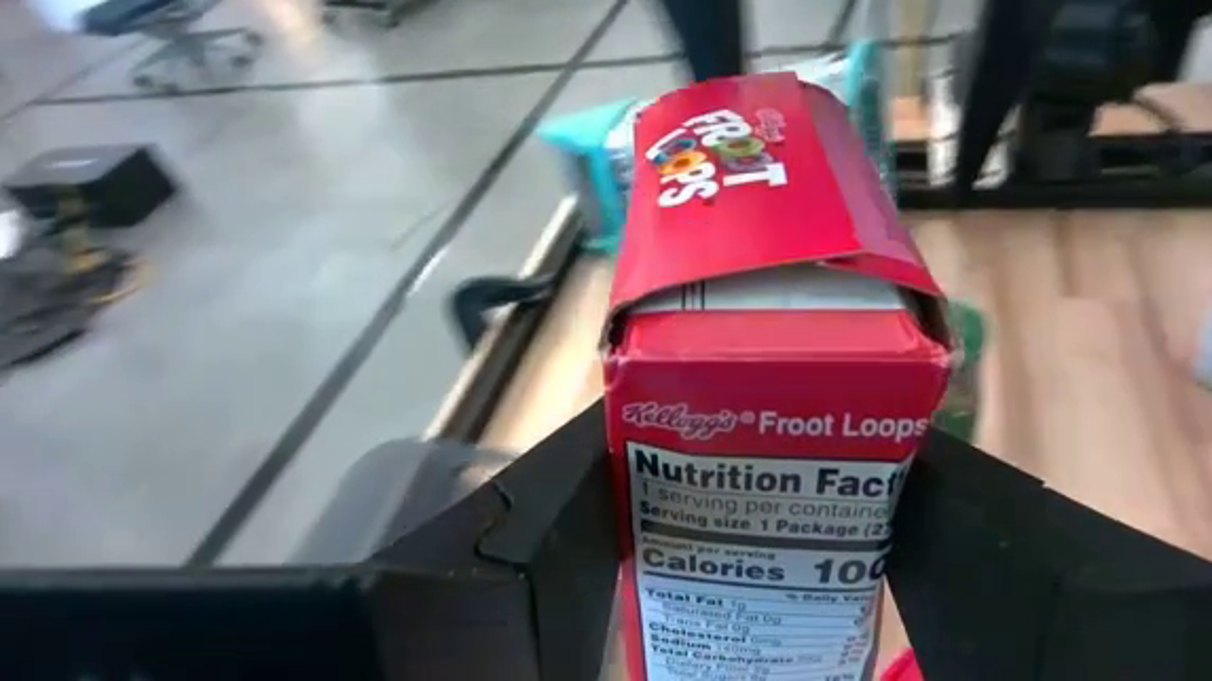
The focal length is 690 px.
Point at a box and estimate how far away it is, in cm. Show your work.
Position in the image: (777, 343)
Opposite edges: (606, 377), (946, 377)
Apparent span = 946 − 606 = 340 px
True span ≈ 3.7 cm
Depth = focal length × true span ÷ apparent span = 690 × 3.7 ÷ 340 = 7.5 cm
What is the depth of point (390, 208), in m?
2.346
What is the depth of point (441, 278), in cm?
200.5
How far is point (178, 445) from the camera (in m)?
1.702
